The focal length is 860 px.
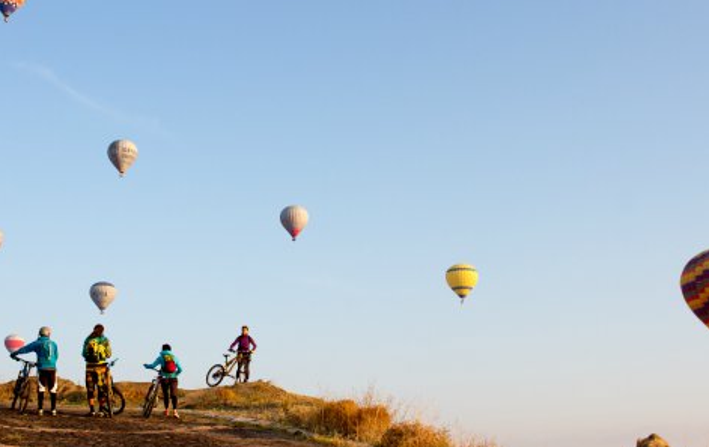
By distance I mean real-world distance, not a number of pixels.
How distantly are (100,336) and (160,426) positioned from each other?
284 centimetres

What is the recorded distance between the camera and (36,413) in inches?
793

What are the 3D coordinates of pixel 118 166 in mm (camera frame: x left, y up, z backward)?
(12362, 2988, -45039)

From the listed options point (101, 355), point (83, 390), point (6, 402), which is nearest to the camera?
point (101, 355)

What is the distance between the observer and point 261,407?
26.3 meters

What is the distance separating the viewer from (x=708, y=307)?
2815 centimetres

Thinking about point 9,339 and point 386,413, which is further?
point 9,339

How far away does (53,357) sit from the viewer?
64.0 feet

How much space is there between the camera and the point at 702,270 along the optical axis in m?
27.8

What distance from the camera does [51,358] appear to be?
63.8 feet

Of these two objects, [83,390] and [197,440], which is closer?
[197,440]

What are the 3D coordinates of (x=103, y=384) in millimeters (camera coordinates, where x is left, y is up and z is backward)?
(5949, -3813, -20331)

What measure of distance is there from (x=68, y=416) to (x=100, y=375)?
45.3 inches

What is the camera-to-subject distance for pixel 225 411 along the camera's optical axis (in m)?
25.4

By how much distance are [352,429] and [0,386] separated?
17843 mm

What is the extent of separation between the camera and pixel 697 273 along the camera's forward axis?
2806cm

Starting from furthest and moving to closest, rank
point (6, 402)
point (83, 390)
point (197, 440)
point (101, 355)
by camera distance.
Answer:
point (83, 390) > point (6, 402) > point (101, 355) > point (197, 440)

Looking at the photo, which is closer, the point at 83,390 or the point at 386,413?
the point at 386,413

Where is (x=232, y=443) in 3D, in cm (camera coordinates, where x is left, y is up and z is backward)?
(227, -410, -1601)

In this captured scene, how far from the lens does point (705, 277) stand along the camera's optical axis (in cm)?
2771

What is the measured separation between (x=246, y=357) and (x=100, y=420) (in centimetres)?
1113

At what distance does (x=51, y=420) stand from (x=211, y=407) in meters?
9.20

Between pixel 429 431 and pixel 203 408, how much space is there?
12945 millimetres
